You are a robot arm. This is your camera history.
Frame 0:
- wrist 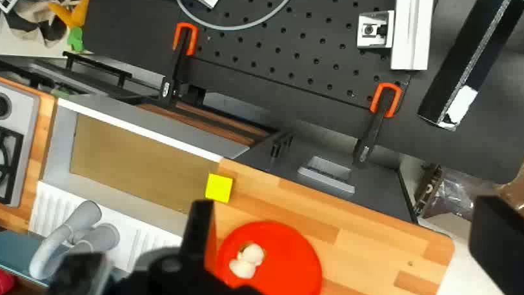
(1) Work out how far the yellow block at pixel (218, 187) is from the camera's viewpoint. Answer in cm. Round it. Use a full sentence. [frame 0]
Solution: The yellow block at pixel (218, 187) appears at a camera distance of 78 cm.
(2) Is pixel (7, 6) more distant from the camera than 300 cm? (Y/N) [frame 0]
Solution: N.
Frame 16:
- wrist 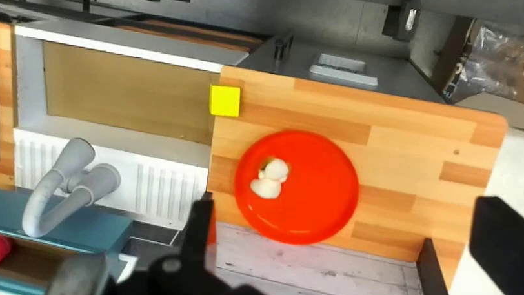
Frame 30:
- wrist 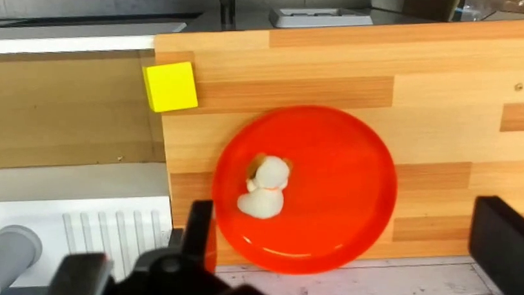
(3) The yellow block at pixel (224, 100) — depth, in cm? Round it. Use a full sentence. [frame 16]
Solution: Along the camera's viewing axis, the yellow block at pixel (224, 100) is 67 cm out.
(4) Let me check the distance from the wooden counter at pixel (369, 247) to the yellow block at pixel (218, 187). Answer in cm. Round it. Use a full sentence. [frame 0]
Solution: A straight line from the wooden counter at pixel (369, 247) to the yellow block at pixel (218, 187) would be 26 cm long.
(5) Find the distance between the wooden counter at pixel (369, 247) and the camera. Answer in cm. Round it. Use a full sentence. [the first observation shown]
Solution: The camera sees the wooden counter at pixel (369, 247) at a depth of 75 cm.
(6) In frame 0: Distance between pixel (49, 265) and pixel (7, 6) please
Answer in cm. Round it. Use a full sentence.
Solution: The actual distance between pixel (49, 265) and pixel (7, 6) is close to 103 cm.
